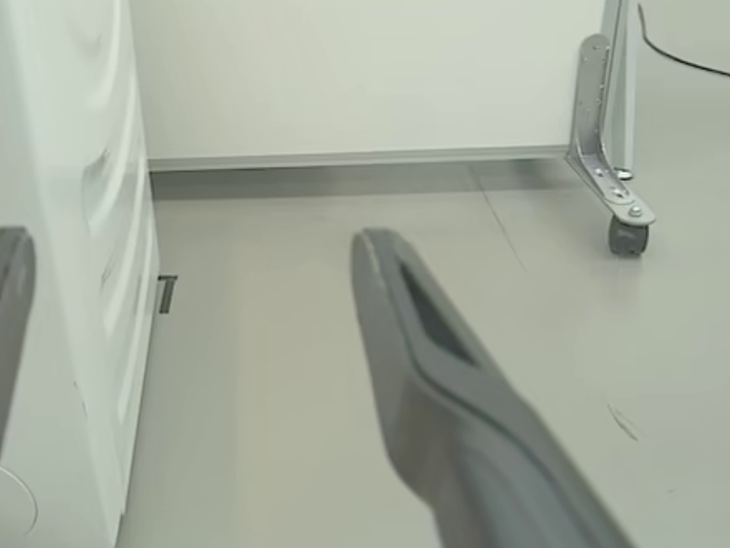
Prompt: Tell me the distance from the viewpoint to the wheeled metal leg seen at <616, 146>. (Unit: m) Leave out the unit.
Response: 1.24

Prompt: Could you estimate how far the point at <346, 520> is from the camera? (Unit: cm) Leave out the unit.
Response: 72

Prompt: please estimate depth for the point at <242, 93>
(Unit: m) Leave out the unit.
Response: 1.10

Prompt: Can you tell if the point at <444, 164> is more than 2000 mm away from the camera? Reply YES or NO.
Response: NO.

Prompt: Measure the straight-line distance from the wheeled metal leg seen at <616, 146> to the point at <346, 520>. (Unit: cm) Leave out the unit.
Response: 74

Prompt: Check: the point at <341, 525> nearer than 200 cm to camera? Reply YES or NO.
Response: YES.

